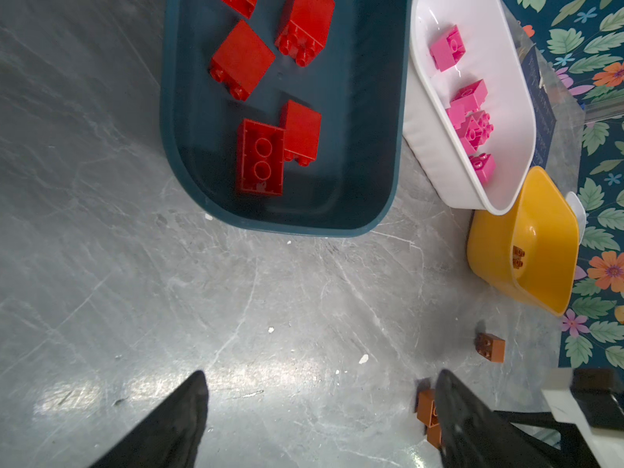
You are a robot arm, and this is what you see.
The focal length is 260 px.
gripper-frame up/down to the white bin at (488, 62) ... 121 millimeters up.
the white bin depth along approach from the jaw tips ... 324 millimeters.
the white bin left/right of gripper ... Right.
